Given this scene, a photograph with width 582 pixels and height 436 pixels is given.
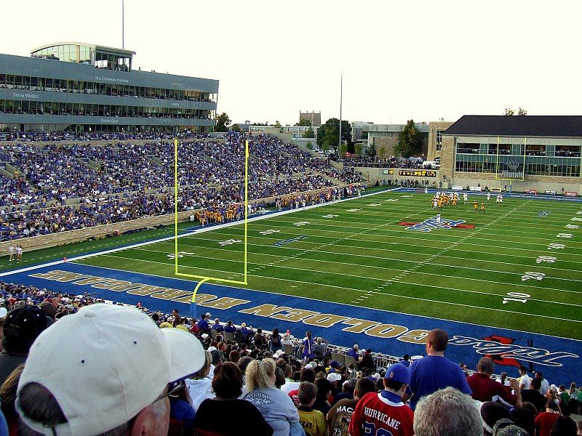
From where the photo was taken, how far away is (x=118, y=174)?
36.2m

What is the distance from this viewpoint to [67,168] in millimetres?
34281

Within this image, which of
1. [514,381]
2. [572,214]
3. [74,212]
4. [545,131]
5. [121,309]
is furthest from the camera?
[545,131]

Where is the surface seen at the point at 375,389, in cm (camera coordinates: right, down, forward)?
(70, 144, 525)

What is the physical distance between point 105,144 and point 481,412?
40.5m

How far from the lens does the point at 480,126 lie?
5750cm

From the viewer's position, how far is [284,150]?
54.0 m

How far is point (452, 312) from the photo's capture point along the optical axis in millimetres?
16953

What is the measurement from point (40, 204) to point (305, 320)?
17.7 m

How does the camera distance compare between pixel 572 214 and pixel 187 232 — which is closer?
pixel 187 232

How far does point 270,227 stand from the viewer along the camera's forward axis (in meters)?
31.3

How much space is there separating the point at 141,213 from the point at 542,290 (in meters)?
19.5

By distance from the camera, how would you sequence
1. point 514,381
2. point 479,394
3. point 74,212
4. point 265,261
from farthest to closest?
point 74,212, point 265,261, point 514,381, point 479,394

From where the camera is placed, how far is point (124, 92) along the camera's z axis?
4594 centimetres

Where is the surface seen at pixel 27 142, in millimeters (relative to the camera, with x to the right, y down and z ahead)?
(-15622, -4503, 37062)

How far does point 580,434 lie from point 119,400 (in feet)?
13.2

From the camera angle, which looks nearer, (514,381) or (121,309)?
(121,309)

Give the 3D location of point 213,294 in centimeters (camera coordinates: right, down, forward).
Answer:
(-234, 232, 1889)

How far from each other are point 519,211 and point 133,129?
92.5 ft

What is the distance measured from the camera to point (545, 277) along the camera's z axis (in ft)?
68.6

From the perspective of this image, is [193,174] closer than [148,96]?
Yes

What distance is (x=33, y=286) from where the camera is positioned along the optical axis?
18875 mm

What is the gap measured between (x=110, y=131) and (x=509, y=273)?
32.7 meters
